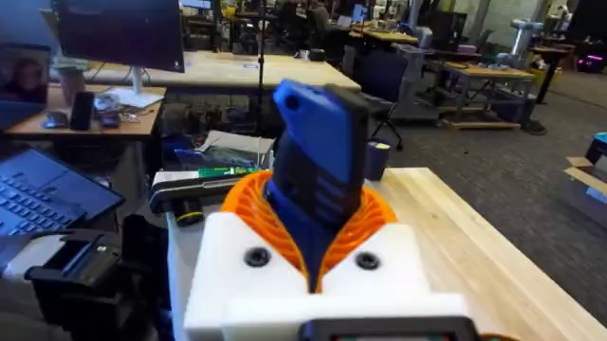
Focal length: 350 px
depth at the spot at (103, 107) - 146 cm.
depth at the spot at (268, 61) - 280 cm.
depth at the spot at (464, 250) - 72 cm.
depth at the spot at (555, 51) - 559 cm.
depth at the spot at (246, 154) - 117 cm.
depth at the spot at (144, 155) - 169 cm.
